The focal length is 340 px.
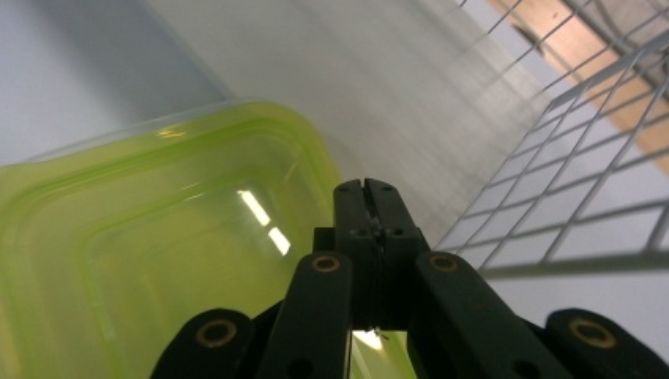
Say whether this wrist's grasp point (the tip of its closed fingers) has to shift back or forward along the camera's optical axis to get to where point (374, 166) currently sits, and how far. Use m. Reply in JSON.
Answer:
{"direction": "forward", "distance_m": 0.066}

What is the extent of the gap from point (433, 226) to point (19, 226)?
0.607ft

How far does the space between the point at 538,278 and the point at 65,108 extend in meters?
0.263

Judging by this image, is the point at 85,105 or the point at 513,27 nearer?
the point at 85,105

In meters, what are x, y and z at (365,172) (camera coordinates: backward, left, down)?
(-0.177, -0.016, -0.008)

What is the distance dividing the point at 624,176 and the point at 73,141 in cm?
32.5

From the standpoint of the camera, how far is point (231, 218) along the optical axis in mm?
165

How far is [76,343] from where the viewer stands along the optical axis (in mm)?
137

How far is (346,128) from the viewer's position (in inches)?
7.14

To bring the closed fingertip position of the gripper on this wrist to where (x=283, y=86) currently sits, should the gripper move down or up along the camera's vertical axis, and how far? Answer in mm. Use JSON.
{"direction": "up", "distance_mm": 61}

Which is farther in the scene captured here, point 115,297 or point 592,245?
point 592,245

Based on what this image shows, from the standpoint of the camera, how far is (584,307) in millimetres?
199

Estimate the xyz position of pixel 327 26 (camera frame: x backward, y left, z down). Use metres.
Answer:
(-0.196, 0.004, -0.093)

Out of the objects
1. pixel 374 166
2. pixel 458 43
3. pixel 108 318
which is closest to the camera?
pixel 108 318

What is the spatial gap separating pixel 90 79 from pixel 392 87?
0.508 feet

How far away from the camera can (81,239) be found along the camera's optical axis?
0.147 m

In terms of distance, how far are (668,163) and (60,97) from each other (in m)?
0.376

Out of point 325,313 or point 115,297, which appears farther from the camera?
point 115,297

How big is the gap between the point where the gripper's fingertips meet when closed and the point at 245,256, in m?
0.075

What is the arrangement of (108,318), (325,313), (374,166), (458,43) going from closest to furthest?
(325,313) < (108,318) < (374,166) < (458,43)

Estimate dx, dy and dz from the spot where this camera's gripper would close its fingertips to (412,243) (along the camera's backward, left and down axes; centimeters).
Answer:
(3.2, -0.9, 0.6)

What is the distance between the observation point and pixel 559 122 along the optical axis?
21.4 cm

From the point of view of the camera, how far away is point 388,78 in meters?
0.196

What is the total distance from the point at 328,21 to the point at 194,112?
9.2 cm

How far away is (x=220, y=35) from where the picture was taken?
0.179 metres

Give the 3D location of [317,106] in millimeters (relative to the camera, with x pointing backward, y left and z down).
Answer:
(-181, 8, -44)

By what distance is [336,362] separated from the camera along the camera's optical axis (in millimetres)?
48
